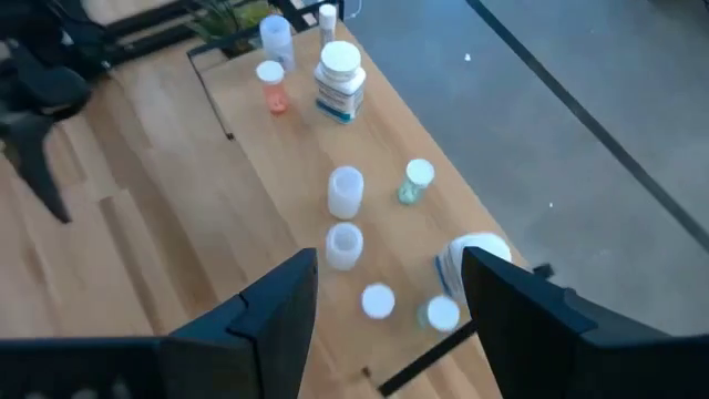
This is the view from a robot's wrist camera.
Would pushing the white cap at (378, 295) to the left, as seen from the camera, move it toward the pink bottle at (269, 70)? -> yes
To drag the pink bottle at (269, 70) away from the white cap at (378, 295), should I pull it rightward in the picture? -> no
